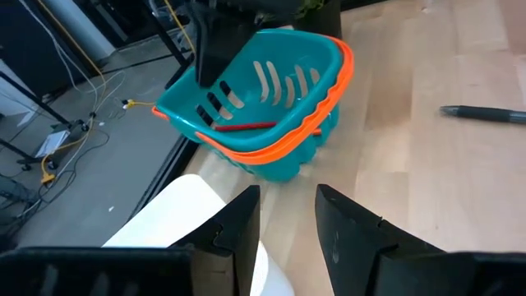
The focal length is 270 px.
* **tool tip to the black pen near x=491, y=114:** 9.7 inches
